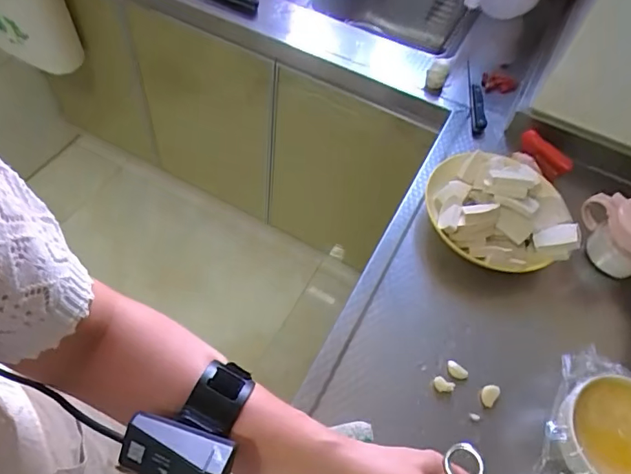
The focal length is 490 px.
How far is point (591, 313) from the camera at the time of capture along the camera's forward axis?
2.335ft

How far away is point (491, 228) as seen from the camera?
651 millimetres

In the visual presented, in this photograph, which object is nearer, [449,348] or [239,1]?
[449,348]

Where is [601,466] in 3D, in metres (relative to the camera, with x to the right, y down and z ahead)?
(0.281, 0.226, 0.492)

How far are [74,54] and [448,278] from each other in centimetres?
103.5

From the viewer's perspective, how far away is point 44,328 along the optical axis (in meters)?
0.29

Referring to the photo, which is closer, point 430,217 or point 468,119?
point 430,217

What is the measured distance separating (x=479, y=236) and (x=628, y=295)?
0.782 ft

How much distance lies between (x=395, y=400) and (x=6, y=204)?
46.5 cm

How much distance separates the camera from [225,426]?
319mm

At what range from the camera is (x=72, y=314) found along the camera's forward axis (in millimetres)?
303

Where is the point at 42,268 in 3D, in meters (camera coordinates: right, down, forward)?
(-0.159, 0.018, 0.278)

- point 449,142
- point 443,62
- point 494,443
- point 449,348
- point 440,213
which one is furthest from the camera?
point 443,62

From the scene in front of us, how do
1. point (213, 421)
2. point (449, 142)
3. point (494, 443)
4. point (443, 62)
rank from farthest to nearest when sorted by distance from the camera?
point (443, 62) → point (449, 142) → point (494, 443) → point (213, 421)

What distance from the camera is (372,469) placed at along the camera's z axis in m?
0.32

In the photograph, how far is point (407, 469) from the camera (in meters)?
0.33

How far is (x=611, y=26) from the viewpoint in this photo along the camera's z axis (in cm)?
68.4

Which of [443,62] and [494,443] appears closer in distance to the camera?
[494,443]

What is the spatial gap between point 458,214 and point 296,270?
95.7 cm

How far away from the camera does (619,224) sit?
0.64m

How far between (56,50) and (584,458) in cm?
130.0

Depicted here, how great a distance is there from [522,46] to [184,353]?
2.930ft

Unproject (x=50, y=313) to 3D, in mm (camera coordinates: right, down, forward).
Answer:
(-161, 46, 288)
